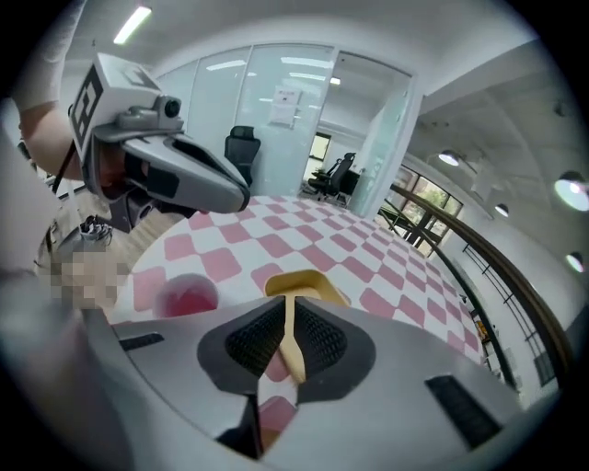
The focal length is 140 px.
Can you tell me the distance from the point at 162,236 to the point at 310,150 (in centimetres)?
172.0

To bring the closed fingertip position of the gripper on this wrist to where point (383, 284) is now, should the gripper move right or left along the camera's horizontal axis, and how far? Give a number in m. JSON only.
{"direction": "right", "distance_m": 0.240}

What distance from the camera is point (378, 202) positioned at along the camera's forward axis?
1536 mm

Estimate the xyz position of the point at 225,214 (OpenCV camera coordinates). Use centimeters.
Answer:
(-20.5, -5.1, 41.1)

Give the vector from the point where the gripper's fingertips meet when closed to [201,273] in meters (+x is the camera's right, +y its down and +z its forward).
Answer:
(-0.159, 0.025, 0.118)

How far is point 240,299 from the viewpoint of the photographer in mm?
207

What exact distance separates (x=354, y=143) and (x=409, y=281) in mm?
4620

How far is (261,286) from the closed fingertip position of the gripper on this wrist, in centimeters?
14.8

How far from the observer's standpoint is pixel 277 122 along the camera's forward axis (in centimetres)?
146.0

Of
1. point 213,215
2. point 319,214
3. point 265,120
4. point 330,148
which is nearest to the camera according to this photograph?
point 213,215

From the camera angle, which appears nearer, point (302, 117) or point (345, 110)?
point (302, 117)

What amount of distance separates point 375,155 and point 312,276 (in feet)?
7.186

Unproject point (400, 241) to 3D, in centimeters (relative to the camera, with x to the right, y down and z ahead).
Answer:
(52.4, 5.0, 57.2)

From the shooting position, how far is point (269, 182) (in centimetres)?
188.1

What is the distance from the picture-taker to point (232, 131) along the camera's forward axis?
60.52 inches

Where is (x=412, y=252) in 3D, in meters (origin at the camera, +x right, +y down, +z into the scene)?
(0.537, 0.095, 0.504)

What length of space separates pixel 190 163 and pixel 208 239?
25.7cm

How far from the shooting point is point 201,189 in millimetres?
88

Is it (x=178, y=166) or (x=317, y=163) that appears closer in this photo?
(x=178, y=166)

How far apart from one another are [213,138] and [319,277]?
251.8 cm

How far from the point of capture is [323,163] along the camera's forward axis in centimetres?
429.8

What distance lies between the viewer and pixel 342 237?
0.461m

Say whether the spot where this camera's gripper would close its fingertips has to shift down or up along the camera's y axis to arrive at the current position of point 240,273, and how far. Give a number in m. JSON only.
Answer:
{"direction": "down", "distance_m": 0.028}

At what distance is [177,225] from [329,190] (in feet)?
8.076

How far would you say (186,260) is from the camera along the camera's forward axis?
0.236m

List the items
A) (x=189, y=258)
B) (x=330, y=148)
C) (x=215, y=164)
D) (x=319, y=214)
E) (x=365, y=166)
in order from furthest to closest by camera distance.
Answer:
(x=330, y=148) → (x=365, y=166) → (x=319, y=214) → (x=189, y=258) → (x=215, y=164)
